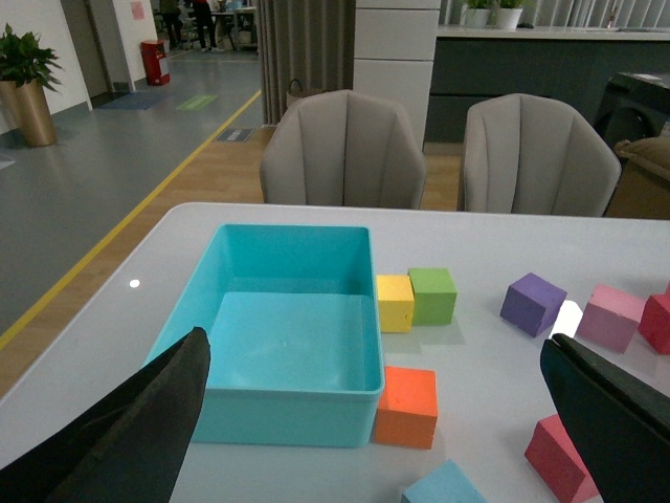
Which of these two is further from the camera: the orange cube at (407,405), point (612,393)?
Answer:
the orange cube at (407,405)
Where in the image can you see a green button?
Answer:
no green button in view
